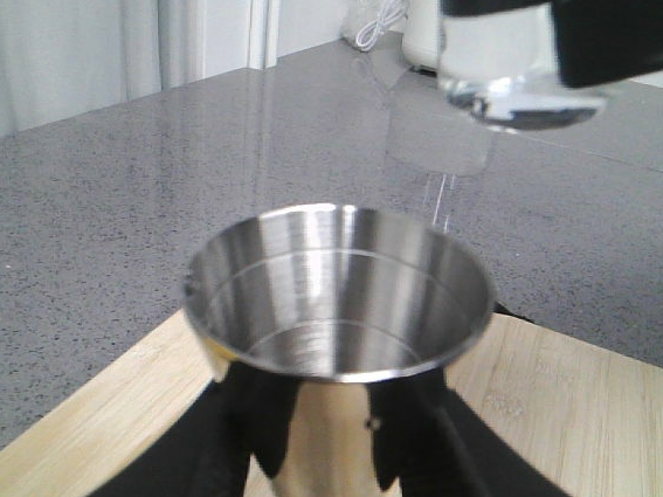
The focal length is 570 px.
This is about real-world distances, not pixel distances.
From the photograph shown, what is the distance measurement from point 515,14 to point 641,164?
72.4cm

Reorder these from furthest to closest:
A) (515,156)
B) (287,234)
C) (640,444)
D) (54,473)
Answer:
(515,156) → (640,444) → (54,473) → (287,234)

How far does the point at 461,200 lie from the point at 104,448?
41.7cm

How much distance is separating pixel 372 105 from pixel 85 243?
506 millimetres

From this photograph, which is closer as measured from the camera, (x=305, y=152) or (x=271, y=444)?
(x=271, y=444)

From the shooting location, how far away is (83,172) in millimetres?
514

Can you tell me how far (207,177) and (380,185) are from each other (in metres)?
0.171

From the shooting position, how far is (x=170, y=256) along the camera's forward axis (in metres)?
0.418

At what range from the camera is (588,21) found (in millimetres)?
107

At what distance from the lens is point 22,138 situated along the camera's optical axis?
555 millimetres

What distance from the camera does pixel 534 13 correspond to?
0.125 meters

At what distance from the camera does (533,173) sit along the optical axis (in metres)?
0.668

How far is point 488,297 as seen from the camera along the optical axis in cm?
8.5

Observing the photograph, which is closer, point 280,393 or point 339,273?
point 280,393

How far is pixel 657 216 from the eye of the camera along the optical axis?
60.8 centimetres

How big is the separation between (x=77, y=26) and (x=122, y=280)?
0.357 metres

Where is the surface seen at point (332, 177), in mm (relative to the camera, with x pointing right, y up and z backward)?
(1, 72, -583)

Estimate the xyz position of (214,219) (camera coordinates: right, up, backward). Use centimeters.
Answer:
(-9.6, 2.4, -47.4)

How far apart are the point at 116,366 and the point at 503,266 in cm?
31.0

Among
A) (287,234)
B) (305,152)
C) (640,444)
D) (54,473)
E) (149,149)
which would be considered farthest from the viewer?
(305,152)

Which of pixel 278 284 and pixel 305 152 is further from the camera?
pixel 305 152

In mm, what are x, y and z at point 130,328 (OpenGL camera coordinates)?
(-120, -47, -346)

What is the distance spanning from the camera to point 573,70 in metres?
0.113
